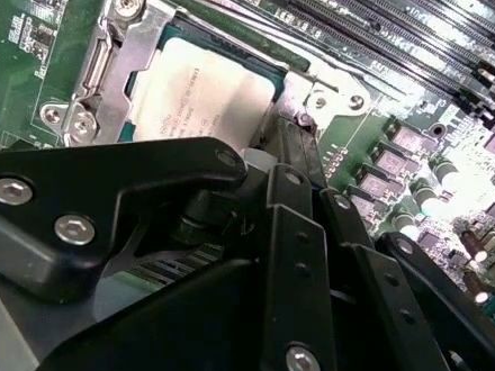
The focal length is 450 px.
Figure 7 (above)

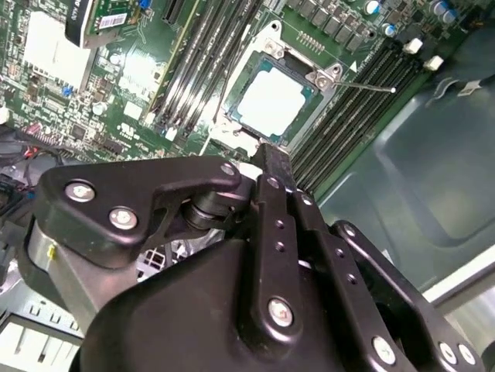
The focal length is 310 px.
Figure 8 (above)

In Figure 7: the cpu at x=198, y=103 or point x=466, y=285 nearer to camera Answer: the cpu at x=198, y=103
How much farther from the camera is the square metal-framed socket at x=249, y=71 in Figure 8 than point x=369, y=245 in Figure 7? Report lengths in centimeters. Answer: 12.6 cm
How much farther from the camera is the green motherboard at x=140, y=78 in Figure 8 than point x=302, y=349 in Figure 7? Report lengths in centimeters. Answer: 17.8 cm
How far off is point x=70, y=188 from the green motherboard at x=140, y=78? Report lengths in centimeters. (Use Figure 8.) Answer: 19.8 cm
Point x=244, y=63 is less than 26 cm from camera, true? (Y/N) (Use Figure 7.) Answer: Y
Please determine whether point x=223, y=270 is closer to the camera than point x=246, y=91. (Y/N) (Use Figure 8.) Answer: Y
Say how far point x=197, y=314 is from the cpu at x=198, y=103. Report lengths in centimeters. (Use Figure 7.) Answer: 9.2 cm
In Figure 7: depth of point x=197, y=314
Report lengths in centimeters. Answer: 7.2 cm
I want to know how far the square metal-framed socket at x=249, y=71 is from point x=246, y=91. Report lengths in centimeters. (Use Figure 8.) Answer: 1.5 cm
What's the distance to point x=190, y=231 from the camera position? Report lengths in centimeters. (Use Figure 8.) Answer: 10.7 cm
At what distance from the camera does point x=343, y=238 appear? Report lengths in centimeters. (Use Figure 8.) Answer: 11.3 cm
